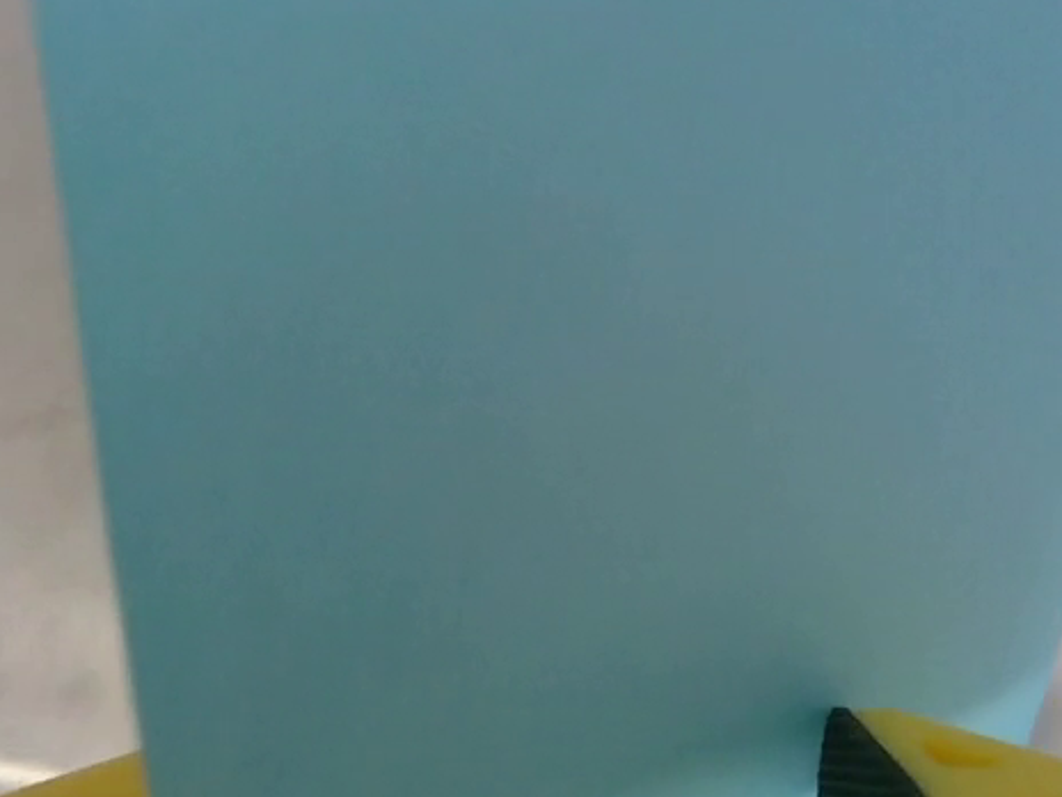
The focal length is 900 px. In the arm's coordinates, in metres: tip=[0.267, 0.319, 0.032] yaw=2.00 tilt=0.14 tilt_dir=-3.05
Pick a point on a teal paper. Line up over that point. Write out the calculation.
Teal paper: pixel (625, 278)
Where the gripper would land: (571, 756)
Error right in the picture ≈ 0.007 m
Error up in the picture ≈ 0.049 m
Picture right, in the arm's axes = (cos(yaw), sin(yaw)) = (cos(2.00), sin(2.00)) = (-0.416, 0.909)
Picture up, in the arm's axes = (-sin(yaw), cos(yaw)) = (-0.909, -0.416)
Move = error right · picture right + error up · picture up = 0.007 · (-0.416, 0.909) + 0.049 · (-0.909, -0.416) = (-0.047, -0.014) m
New position = tip + move = (0.267, 0.319) + (-0.047, -0.014) = (0.220, 0.305) m
Distance to move = √((-0.047)² + (-0.014)²) = 0.049 m
Lined up before the move (within 0.02 m)? 0.049 ≥ 0.02, so no
